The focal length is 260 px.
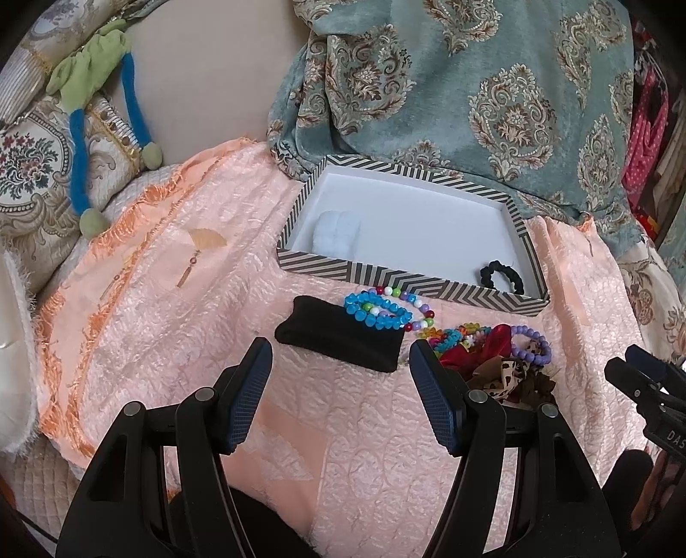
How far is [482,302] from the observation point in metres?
0.27

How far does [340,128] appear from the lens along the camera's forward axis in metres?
0.41

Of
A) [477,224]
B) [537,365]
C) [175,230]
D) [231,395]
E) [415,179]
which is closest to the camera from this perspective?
[231,395]

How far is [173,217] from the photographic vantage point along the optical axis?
342mm

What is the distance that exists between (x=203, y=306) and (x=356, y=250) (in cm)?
18.3

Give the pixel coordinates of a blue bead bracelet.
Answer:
(375, 311)

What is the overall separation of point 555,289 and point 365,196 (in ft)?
1.03

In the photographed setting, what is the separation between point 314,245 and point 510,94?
0.49 metres

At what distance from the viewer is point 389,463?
6.68 inches

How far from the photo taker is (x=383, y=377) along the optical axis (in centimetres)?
22.0

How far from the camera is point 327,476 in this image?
0.16m

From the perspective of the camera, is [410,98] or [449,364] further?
[410,98]

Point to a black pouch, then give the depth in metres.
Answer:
(339,339), 0.212 metres

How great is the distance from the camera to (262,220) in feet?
1.16

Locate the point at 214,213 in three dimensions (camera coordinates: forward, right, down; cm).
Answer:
(35.8, -18.8, -10.3)

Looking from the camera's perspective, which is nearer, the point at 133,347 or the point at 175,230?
the point at 133,347

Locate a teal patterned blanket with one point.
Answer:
(493, 99)

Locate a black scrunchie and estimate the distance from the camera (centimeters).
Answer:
(502, 277), 30.4 centimeters

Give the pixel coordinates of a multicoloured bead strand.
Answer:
[412, 301]

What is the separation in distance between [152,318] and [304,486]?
0.748 ft

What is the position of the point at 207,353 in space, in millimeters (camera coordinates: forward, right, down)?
(207, -116, 64)

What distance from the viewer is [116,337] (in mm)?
217
